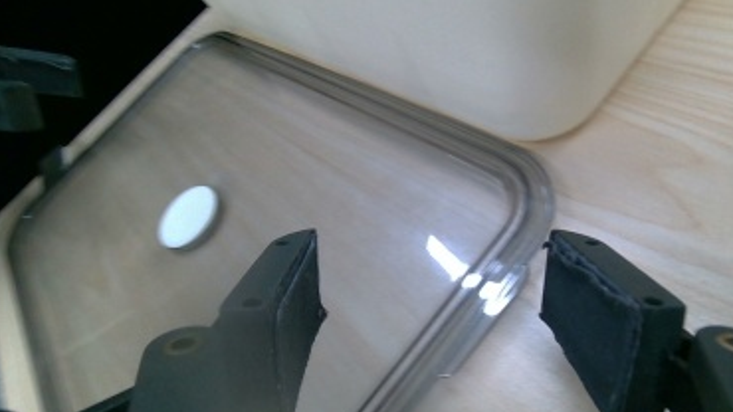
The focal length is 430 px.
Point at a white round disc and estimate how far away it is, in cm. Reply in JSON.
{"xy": [187, 218], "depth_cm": 21.3}
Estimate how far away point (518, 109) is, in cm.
14.3
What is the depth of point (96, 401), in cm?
18.7
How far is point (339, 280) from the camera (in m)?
0.165
